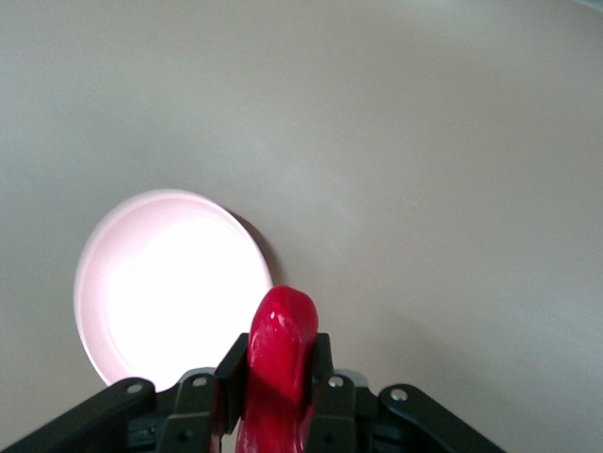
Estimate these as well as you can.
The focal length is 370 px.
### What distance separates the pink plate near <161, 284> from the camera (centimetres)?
34.5 cm

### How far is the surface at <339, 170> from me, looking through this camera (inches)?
12.8 in

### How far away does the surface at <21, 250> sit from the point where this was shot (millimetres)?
393 mm

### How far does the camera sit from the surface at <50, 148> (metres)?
0.395 m

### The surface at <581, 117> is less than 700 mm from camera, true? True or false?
true

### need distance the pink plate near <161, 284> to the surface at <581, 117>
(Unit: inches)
15.2 in

